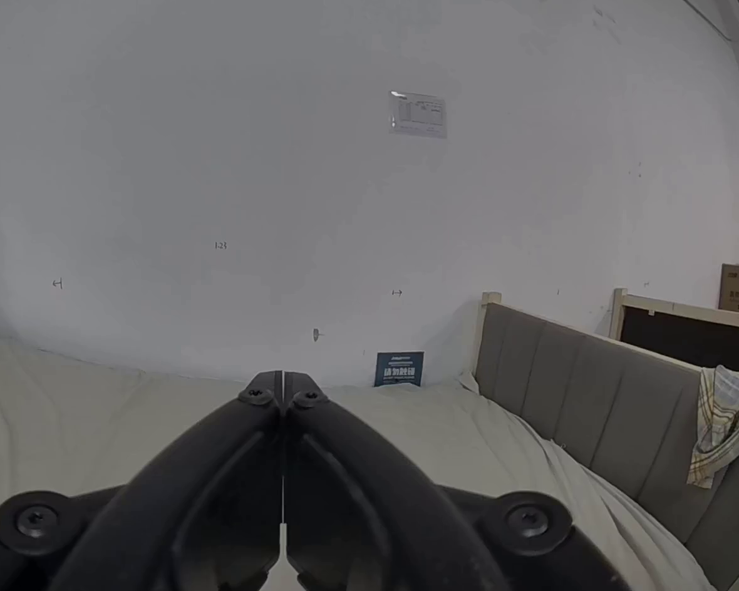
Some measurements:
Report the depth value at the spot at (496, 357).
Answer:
45.2 in.
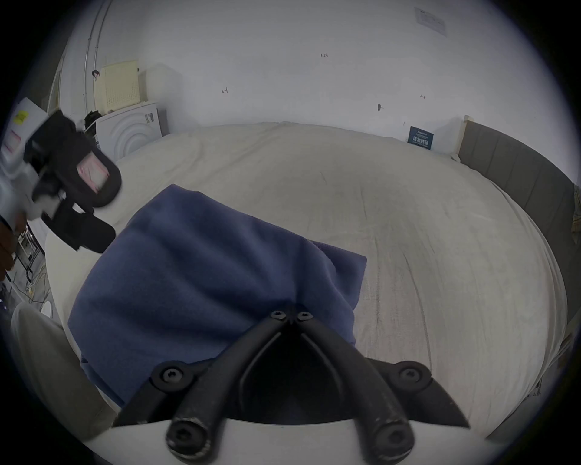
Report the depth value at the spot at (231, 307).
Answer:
4.2 in.
